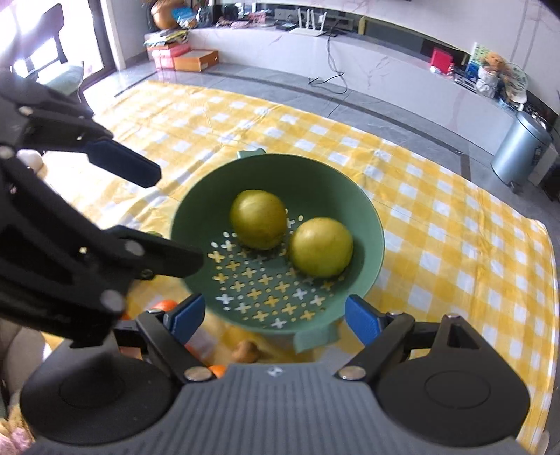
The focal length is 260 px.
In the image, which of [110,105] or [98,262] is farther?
[110,105]

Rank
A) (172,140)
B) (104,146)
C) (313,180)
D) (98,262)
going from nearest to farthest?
1. (98,262)
2. (104,146)
3. (313,180)
4. (172,140)

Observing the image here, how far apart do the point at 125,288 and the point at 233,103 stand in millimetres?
541

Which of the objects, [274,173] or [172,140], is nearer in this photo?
[274,173]

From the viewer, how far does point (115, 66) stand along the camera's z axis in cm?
185.4

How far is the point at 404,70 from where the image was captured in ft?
3.69

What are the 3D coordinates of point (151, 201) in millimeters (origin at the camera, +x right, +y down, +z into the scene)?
(-185, -51, 354)

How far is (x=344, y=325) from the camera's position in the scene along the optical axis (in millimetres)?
261

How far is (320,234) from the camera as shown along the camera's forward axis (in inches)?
10.27

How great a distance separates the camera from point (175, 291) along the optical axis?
282mm

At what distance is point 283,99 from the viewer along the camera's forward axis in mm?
1298

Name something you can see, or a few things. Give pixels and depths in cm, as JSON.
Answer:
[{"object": "bowl", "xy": [364, 217], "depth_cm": 26.6}]

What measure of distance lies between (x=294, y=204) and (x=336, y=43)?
1.45m

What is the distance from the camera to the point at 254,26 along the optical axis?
4.561 ft

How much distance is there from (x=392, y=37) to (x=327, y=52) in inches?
18.51

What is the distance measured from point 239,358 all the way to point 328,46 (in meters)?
1.64

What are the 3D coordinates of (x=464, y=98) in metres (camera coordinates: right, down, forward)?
(1.049, -0.768, 1.027)

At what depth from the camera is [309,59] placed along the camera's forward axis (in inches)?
53.76
